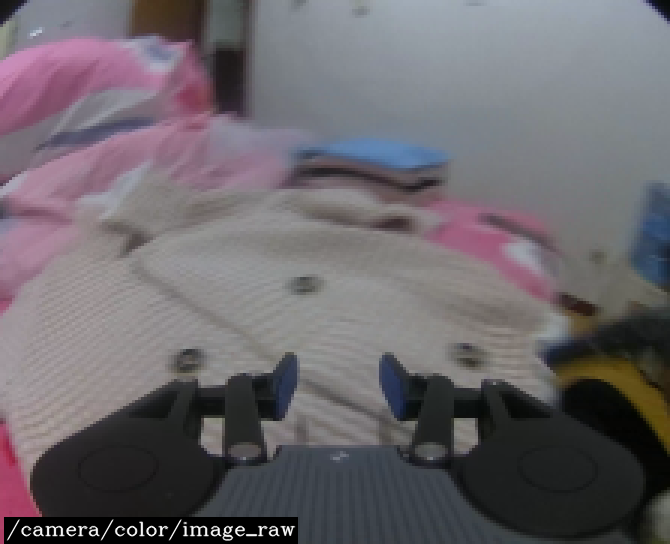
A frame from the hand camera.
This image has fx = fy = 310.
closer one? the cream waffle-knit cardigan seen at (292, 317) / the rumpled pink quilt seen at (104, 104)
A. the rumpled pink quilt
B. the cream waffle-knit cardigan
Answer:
B
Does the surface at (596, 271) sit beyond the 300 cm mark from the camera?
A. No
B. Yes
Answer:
A
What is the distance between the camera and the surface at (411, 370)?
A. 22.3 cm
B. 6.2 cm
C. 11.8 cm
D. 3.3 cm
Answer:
A
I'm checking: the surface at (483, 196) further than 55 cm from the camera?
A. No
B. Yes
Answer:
B
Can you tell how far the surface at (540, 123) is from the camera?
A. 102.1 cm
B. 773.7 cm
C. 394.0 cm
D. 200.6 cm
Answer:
A
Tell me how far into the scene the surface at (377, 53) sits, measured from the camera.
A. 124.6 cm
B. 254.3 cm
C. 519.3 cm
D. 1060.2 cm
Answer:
A
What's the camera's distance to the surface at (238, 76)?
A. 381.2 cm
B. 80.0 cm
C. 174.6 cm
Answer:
C
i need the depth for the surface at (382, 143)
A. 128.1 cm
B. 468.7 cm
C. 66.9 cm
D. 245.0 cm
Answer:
C
